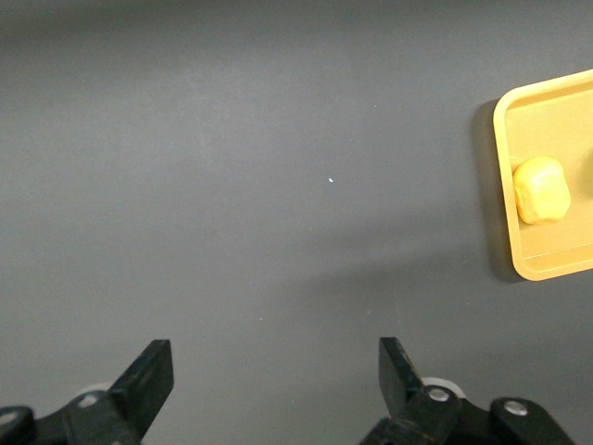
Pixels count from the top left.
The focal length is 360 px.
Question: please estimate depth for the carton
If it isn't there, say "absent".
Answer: absent

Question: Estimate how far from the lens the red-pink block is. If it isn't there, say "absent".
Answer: absent

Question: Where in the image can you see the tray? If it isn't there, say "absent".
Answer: (505, 102)

